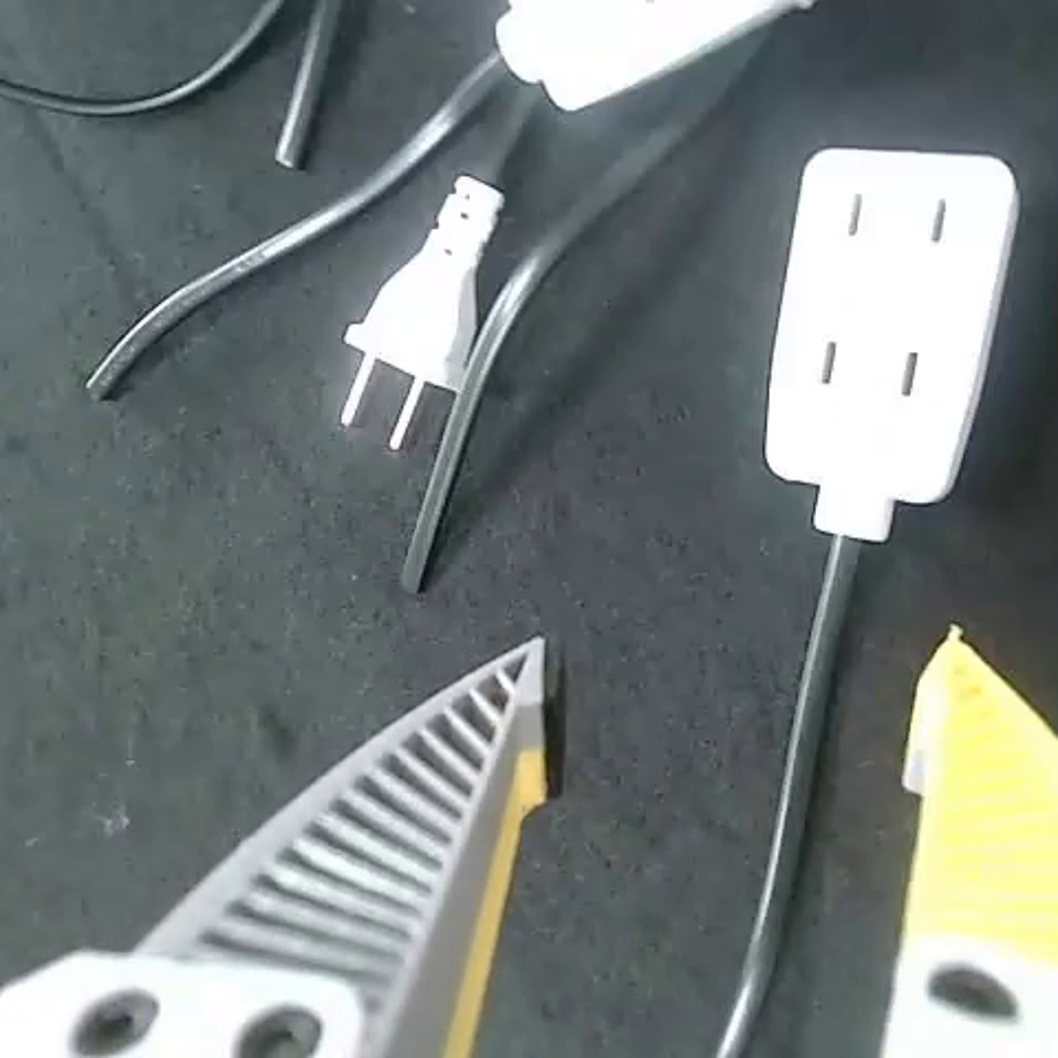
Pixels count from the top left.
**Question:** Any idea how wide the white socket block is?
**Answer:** I'd put it at 0.031 metres.

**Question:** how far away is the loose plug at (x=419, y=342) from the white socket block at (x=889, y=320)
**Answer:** roughly 0.086 metres

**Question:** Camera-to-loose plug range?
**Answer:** I'd estimate 0.189 metres.

